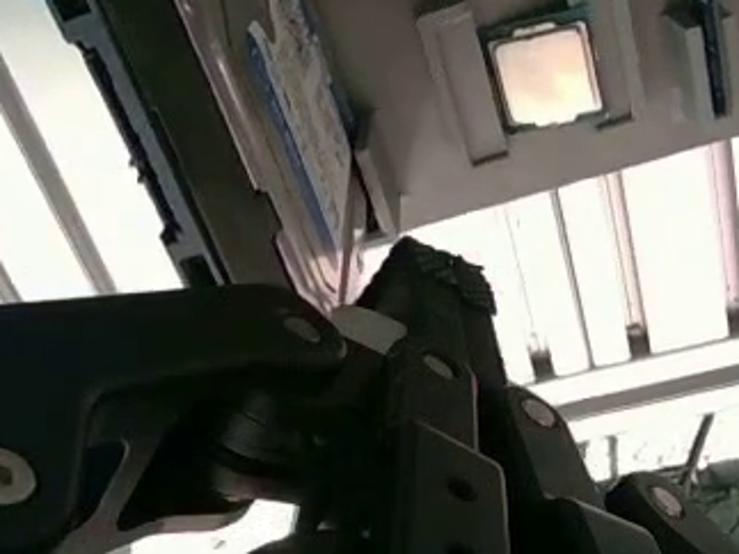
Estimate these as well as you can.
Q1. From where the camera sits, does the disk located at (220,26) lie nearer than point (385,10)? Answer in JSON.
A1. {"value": true}

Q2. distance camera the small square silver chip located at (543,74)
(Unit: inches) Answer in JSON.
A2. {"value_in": 11.9}

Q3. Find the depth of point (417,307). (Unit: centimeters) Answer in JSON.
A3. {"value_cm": 14.0}

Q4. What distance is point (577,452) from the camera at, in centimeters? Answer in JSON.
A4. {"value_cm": 12.2}

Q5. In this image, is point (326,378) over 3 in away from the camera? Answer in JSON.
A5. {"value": true}

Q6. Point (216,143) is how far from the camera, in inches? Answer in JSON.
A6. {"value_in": 6.8}

